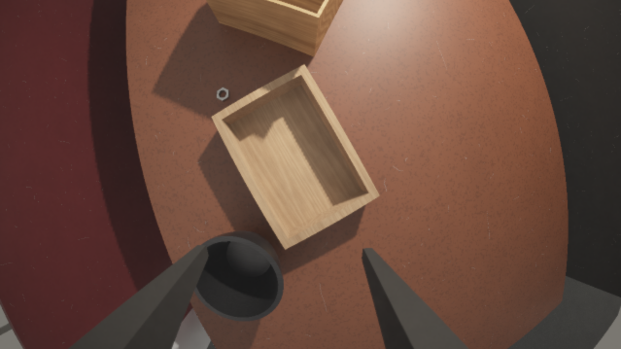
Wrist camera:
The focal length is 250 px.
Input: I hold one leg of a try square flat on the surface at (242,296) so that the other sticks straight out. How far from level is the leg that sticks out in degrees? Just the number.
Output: 13
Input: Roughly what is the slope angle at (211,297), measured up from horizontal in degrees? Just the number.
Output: 83
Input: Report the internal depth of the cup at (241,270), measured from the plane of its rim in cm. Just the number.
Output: 6.2
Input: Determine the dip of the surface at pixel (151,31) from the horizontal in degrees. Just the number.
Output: 0
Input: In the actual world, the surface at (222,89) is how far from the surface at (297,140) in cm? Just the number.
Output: 9.8
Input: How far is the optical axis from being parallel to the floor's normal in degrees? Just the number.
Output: 3
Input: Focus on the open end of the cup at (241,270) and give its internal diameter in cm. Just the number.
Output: 7.6
